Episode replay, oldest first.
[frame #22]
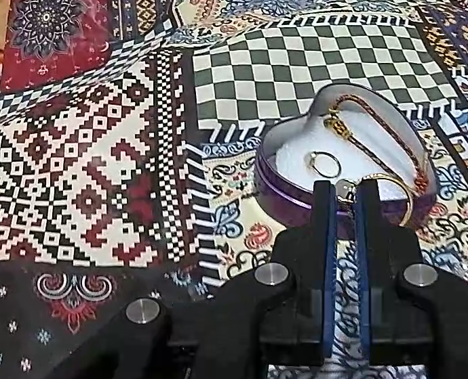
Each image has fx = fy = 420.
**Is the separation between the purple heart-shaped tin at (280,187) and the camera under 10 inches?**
yes

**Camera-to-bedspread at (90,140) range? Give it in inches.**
10.4 inches

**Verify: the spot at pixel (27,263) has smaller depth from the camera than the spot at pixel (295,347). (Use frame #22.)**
no

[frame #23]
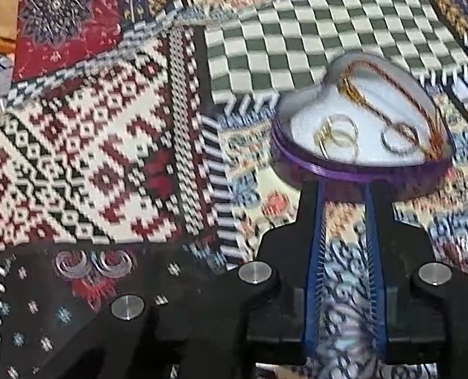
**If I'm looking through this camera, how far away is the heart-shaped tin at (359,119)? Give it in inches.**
9.1 inches

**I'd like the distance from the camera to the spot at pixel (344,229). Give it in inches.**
8.3 inches

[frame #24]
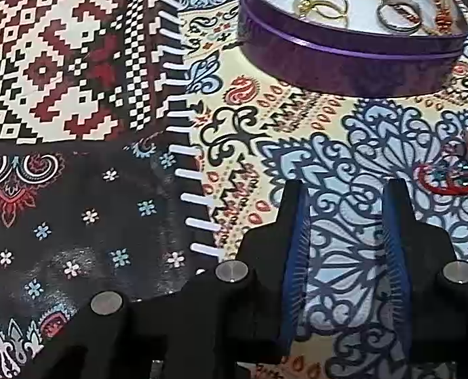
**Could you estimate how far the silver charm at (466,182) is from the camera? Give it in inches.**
5.6 inches

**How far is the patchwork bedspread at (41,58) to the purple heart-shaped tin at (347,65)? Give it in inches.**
6.0 inches

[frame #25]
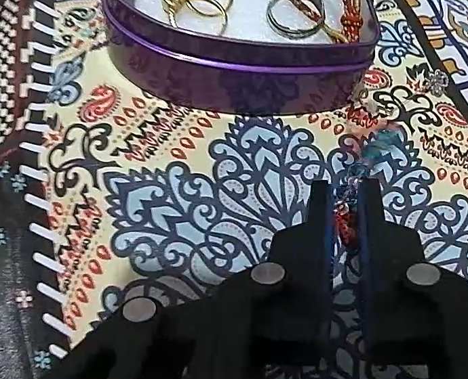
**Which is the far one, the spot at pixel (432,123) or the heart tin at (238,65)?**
the spot at pixel (432,123)

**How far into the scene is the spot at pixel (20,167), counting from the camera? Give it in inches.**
5.4 inches

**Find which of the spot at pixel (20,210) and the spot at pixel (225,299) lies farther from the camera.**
the spot at pixel (20,210)

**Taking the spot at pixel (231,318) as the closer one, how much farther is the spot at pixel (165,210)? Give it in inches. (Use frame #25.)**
1.9 inches

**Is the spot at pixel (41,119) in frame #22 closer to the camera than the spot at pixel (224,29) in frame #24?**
no

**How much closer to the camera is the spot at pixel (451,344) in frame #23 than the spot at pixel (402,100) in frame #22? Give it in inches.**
8.9 inches

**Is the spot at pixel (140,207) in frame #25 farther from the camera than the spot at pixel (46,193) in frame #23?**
no

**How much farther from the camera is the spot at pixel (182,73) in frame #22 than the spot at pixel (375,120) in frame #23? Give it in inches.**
2.4 inches

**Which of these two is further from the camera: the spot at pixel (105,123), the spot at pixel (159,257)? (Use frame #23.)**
the spot at pixel (105,123)

